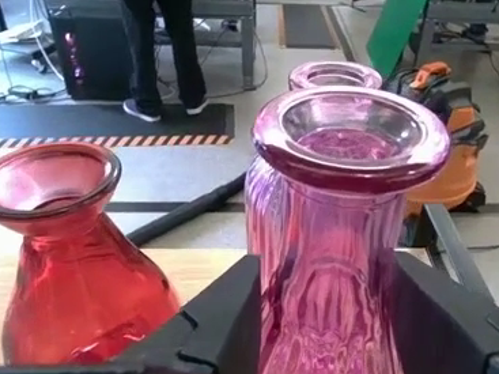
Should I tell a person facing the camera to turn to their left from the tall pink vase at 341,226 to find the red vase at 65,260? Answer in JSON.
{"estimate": "no"}

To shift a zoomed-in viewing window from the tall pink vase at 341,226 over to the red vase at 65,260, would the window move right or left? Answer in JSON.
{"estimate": "left"}

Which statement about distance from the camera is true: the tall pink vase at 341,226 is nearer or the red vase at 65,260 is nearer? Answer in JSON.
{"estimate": "the tall pink vase is nearer"}

